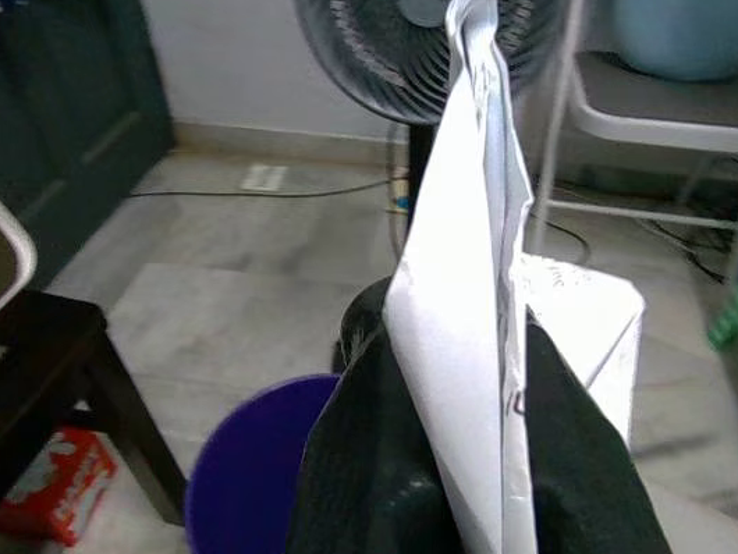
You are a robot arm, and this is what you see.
Query: In three-dimensional space, how far apart are the spot at pixel (7, 537) and the spot at pixel (623, 312)?
A. 97.5 cm
B. 64.3 cm
Result: A
Query: Is the camera closer to the spot at pixel (465, 222) than to the spot at pixel (699, 45)?
A. Yes
B. No
Result: A
Query: what is distance of the spot at pixel (291, 387) to the camera
A. 65.5 cm
B. 40.3 cm
Result: A
Query: What's the distance to the spot at pixel (212, 475) from the camera position?
A. 60.2 cm
B. 34.0 cm
Result: A
Query: If you measured from the camera, how much farther would the spot at pixel (7, 537) be than the spot at pixel (627, 323)?
A. 25.4 cm
B. 71.5 cm
C. 42.6 cm
D. 119.9 cm
Result: B
